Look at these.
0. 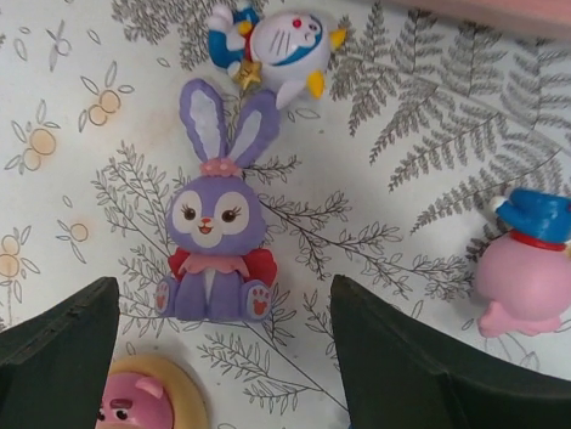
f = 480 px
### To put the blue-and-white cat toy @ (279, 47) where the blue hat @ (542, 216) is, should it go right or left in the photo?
Right.

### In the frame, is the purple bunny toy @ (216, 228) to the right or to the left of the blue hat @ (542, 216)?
Left.

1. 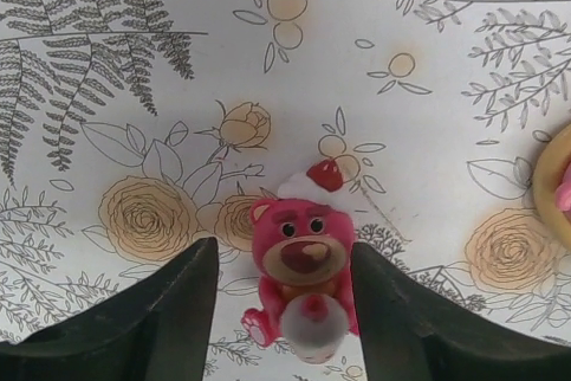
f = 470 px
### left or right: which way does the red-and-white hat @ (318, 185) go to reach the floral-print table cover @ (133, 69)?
Left.

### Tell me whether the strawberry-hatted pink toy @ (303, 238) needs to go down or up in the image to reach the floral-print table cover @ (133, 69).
Up.

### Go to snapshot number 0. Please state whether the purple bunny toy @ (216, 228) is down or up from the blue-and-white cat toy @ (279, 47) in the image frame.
Down.

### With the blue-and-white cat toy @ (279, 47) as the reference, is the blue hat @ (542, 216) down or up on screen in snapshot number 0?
Down.

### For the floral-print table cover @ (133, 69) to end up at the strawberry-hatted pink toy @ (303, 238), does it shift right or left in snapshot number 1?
Right.

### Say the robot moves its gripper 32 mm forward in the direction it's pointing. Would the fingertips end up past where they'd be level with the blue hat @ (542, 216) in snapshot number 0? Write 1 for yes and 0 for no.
1

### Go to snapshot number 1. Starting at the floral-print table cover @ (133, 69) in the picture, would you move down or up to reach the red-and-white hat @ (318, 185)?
Down.

